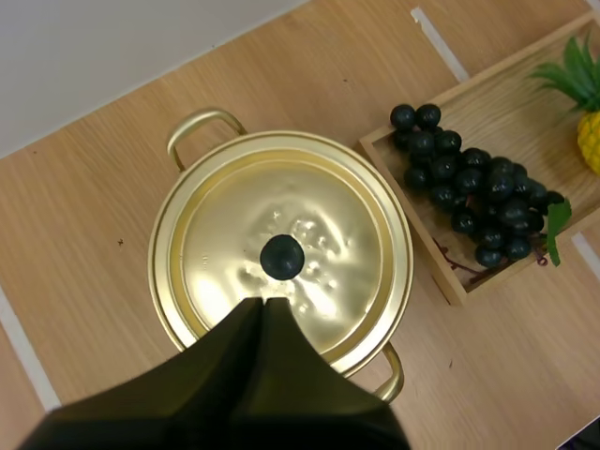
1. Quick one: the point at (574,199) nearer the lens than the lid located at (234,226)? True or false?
False.
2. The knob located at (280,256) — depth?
Around 21.0 centimeters.
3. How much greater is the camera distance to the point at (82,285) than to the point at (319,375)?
Around 22.9 centimeters.
